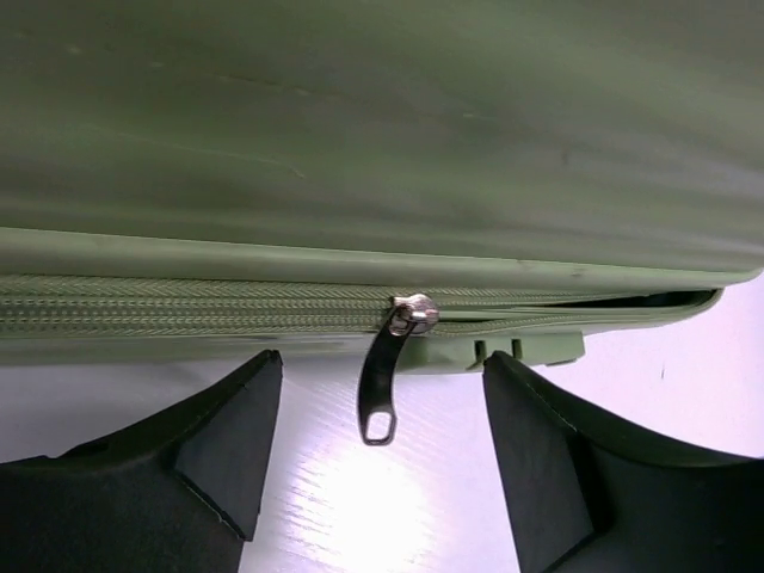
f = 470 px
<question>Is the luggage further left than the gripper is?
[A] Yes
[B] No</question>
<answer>[A] Yes</answer>
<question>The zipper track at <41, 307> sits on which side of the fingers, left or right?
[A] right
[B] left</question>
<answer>[B] left</answer>
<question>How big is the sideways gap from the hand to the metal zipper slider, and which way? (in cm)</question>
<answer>Right: 0.9cm</answer>
